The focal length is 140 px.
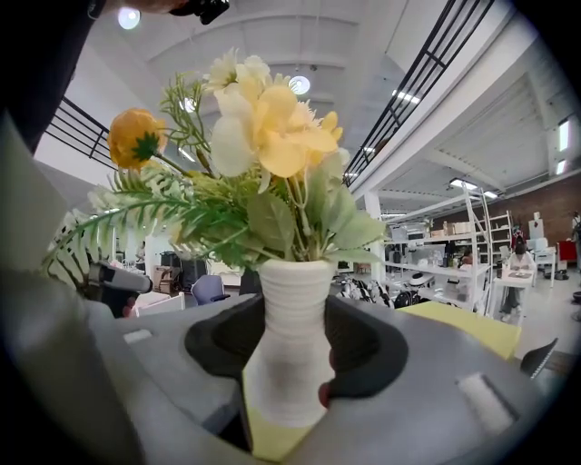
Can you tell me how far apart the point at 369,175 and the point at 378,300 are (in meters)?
2.58

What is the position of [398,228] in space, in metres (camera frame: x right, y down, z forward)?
(1.938, -0.021, 2.143)

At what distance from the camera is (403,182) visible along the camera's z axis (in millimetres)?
2979

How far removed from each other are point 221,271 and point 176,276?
1.24 meters

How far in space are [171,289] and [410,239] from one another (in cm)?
531.4

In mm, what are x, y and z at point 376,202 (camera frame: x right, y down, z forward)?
(1973, -627, 2923)

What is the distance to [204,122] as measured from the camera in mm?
4401

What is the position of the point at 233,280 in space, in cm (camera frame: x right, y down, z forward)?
(-174.7, 150.7, 377.1)

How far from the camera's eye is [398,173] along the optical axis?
210.3cm

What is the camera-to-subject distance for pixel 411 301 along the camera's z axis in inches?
55.99

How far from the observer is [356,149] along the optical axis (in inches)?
237.89

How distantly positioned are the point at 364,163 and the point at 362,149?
1.339ft

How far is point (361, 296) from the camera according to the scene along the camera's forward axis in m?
1.92

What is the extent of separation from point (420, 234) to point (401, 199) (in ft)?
8.29

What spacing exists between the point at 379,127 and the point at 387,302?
3739mm

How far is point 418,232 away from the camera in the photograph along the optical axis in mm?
1750

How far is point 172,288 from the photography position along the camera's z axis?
276.5 centimetres

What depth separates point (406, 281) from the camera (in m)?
2.02
